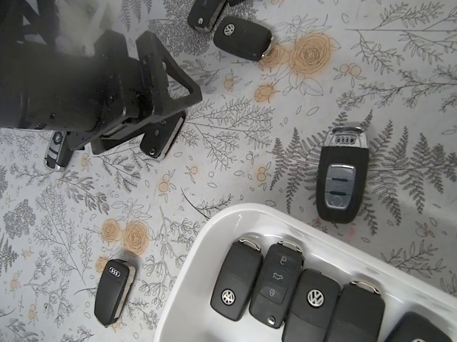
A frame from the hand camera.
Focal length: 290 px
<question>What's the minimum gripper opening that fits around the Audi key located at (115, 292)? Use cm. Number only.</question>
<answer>3.7</answer>
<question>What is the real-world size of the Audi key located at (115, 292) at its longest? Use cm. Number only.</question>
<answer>7.0</answer>
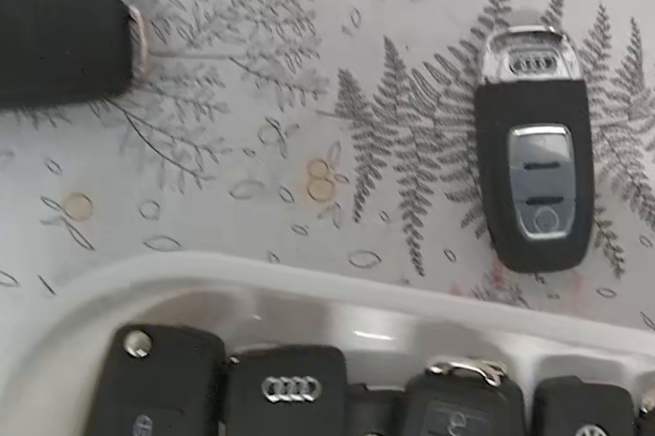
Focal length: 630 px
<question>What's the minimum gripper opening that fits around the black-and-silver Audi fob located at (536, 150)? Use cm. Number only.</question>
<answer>3.9</answer>
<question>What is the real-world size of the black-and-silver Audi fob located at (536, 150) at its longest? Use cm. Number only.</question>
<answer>7.9</answer>
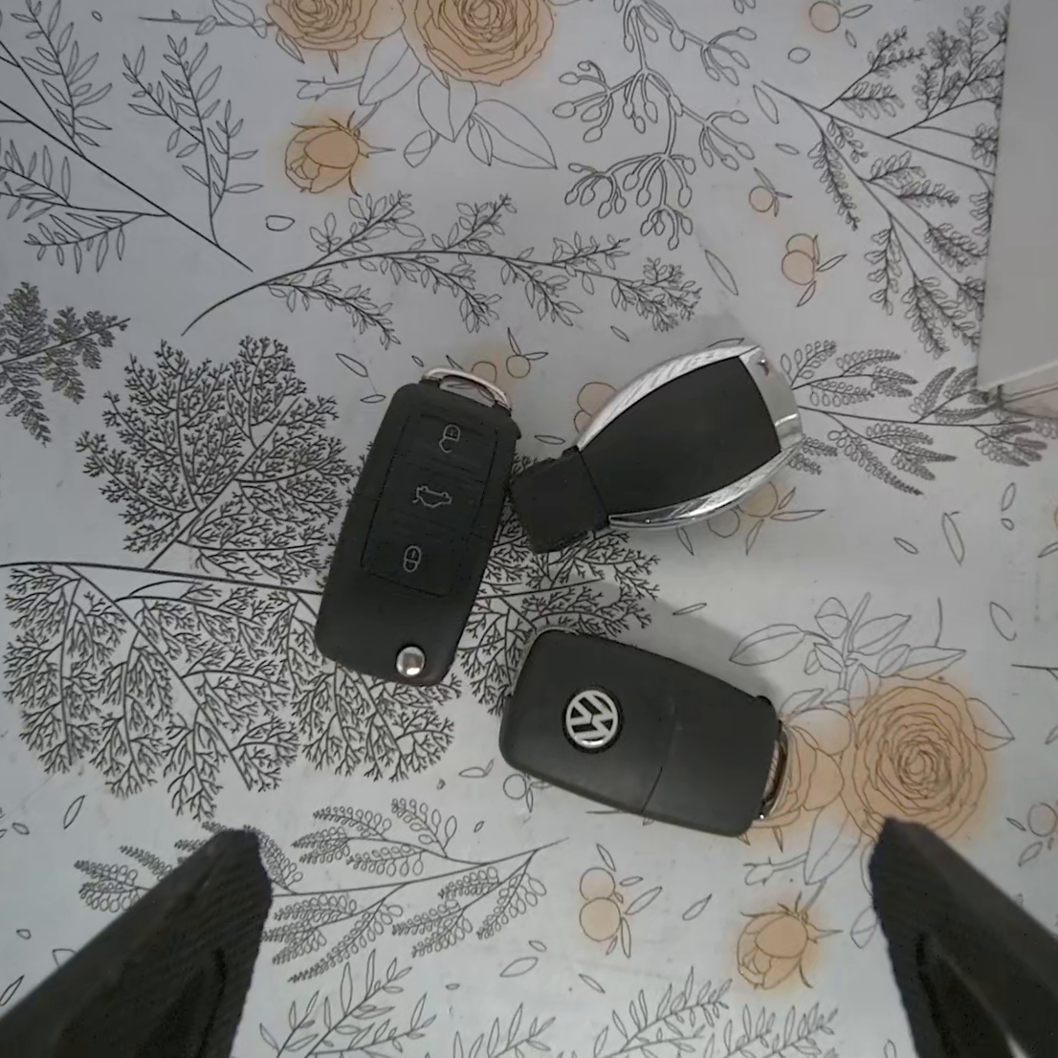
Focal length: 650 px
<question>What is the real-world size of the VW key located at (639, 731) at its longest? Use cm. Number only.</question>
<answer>6.6</answer>
